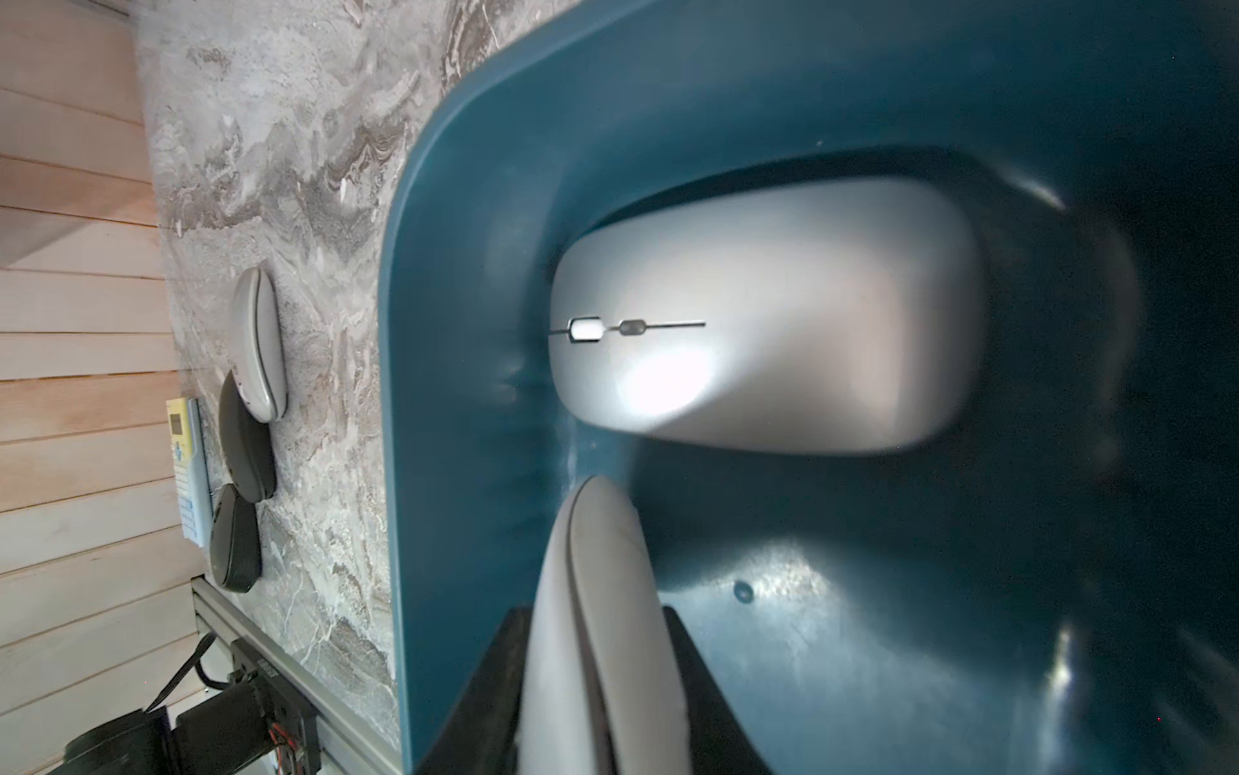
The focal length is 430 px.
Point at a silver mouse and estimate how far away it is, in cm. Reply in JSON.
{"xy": [771, 316], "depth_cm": 9.5}
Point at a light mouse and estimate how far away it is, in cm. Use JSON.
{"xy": [261, 345], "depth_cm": 31.6}
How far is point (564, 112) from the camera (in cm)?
9.0
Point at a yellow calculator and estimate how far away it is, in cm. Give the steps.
Location: (184, 463)
Edge pixels: (180, 398), (201, 547)
Apparent size = sqrt((201 - 180)^2 + (547 - 398)^2) = 150 px
True size ≈ 16.2 cm
Distance from the camera = focal length * true size / apparent size = 430 * 16.2 / 150 = 46.4 cm
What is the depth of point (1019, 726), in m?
0.094
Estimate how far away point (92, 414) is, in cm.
54.1
